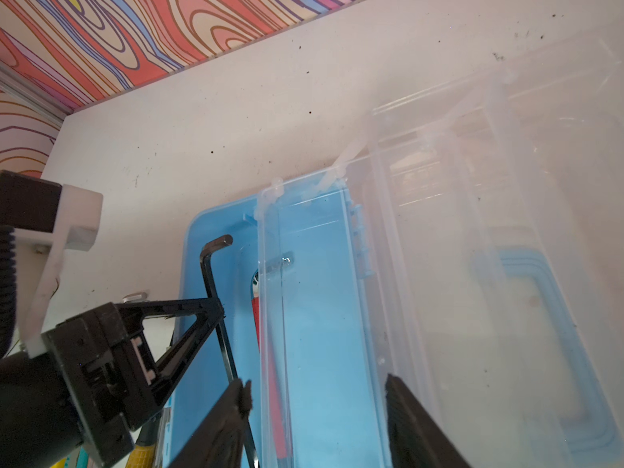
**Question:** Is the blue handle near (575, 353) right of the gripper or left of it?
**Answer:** right

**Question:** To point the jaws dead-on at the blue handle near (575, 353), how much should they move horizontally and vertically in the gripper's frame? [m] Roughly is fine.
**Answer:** 0.18 right / 0.06 down

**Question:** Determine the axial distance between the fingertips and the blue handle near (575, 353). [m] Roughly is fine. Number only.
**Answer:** 0.06

